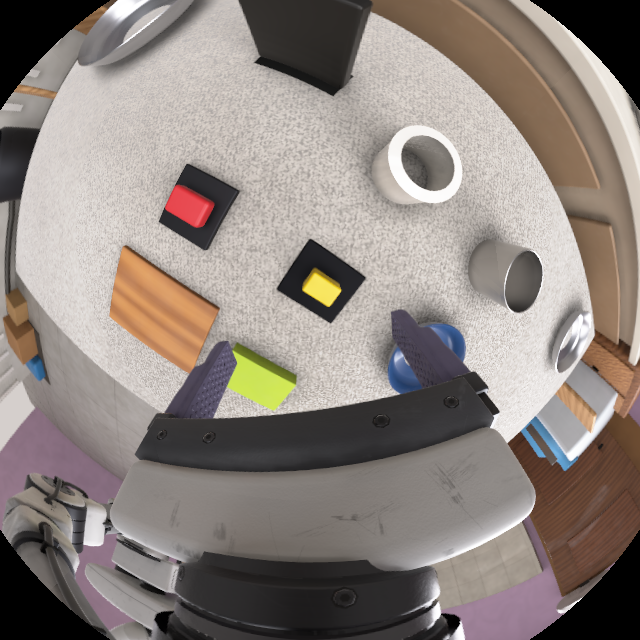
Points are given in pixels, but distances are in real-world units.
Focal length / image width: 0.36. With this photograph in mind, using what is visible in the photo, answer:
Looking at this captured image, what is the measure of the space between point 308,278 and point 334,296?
0.137 ft

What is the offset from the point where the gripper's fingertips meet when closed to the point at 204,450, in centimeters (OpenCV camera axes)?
(-2.6, 2.5, -9.9)

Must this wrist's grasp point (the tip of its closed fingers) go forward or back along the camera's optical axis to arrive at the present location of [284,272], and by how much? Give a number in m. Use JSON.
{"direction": "forward", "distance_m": 0.171}

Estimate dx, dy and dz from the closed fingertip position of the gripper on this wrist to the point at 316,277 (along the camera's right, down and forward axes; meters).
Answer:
(0.003, -0.067, 0.138)

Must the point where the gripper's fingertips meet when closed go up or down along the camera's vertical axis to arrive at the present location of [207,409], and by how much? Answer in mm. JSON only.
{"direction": "down", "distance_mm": 34}

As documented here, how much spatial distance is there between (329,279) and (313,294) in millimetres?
30

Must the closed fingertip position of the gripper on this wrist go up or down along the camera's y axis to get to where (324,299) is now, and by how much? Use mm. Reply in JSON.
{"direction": "up", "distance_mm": 40}

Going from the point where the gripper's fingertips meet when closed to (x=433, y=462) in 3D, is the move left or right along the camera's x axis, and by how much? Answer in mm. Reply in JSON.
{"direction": "right", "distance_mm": 32}

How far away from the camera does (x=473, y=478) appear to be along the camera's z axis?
0.106 feet

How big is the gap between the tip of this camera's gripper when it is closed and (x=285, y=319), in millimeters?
207

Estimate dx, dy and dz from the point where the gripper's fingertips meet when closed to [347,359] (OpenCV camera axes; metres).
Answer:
(0.054, 0.054, 0.235)

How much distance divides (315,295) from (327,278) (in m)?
0.03

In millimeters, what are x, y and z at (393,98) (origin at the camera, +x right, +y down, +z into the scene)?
(107, -322, 212)

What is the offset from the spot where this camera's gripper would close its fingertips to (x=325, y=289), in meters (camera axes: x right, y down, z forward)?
(0.014, -0.052, 0.145)

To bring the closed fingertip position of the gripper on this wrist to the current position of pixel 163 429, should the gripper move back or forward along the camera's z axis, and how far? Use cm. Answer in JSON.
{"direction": "back", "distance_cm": 9.1}

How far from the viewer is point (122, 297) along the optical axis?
0.32 m

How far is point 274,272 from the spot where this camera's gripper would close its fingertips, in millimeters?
197

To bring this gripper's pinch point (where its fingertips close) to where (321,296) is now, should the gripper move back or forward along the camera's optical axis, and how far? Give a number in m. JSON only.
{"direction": "forward", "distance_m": 0.148}

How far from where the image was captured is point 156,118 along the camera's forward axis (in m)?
0.20

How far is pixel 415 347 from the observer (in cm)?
10.6
